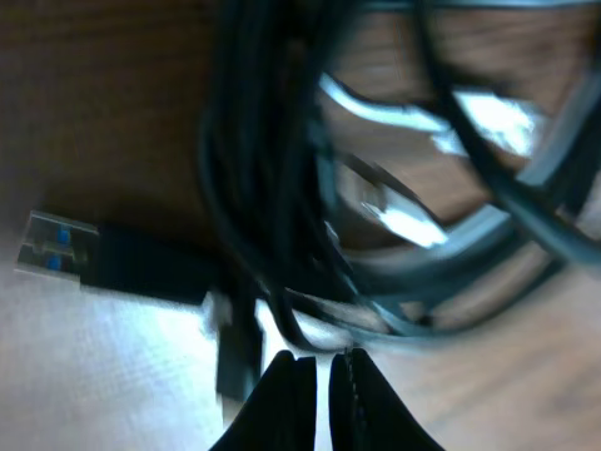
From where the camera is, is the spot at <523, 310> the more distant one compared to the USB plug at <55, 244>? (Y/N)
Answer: Y
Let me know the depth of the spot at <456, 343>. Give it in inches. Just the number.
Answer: 5.6
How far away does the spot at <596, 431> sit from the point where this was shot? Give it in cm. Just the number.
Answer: 21.5
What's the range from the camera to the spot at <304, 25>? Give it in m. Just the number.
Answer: 0.081
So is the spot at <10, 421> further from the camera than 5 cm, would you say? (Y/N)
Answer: Y
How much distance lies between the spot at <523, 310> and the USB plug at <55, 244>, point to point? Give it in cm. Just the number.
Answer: 14.7
